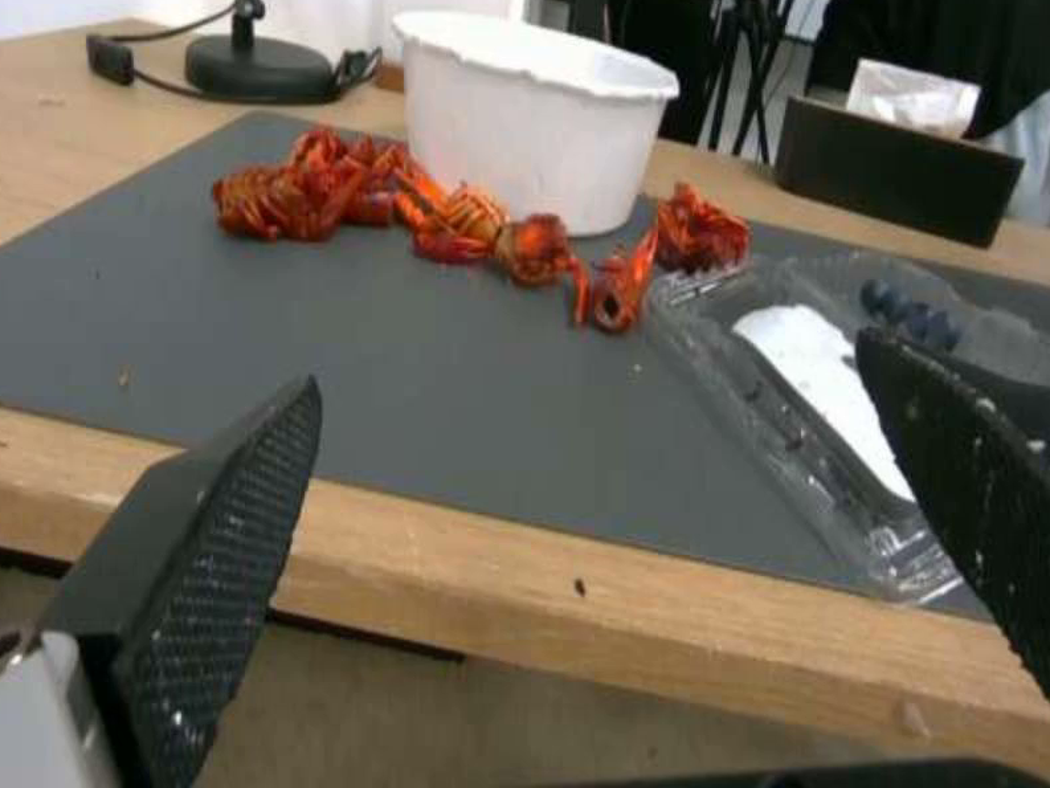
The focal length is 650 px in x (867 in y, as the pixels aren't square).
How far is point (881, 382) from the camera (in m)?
0.113
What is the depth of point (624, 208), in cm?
50.8
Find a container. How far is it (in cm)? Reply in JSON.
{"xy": [542, 117], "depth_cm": 43.3}
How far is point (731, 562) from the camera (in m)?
0.245
